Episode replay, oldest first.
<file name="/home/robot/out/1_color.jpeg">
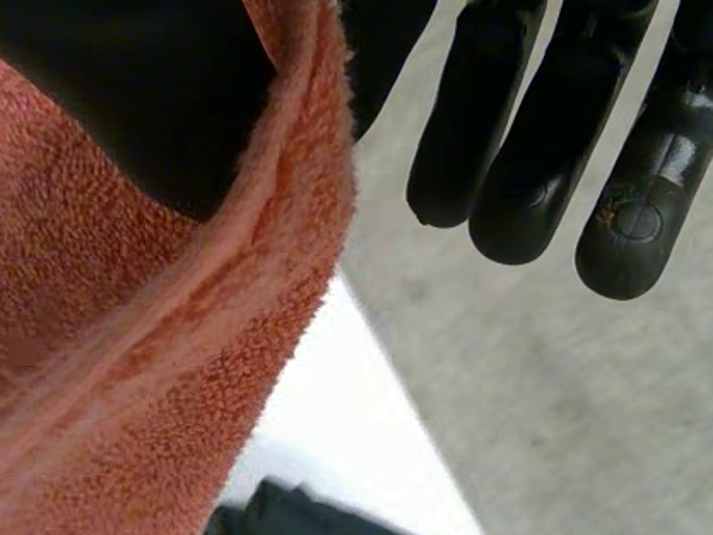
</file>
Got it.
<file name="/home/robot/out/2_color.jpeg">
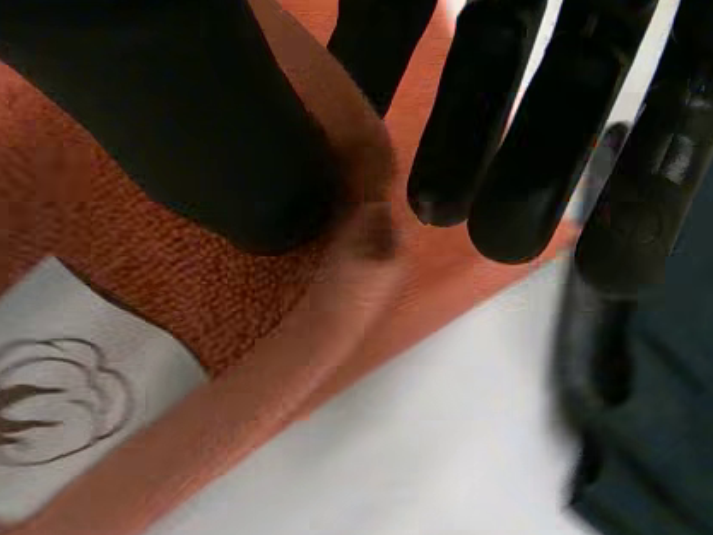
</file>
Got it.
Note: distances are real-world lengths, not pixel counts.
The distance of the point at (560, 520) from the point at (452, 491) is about 5.9 cm.
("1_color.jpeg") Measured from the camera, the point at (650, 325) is 61.9 cm away.
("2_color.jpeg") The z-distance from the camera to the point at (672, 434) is 26.0 cm.
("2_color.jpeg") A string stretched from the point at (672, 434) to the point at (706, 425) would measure 2.7 cm.
